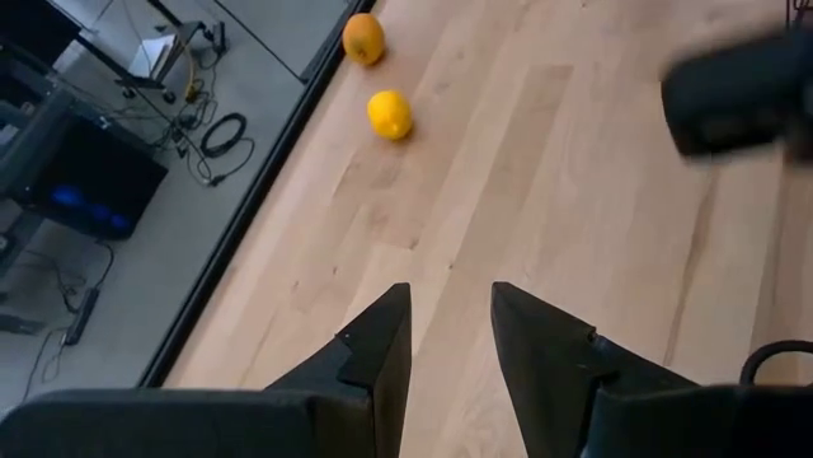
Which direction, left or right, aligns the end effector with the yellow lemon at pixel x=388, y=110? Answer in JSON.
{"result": "left"}
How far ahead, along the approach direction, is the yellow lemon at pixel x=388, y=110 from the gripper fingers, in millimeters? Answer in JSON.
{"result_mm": 402}
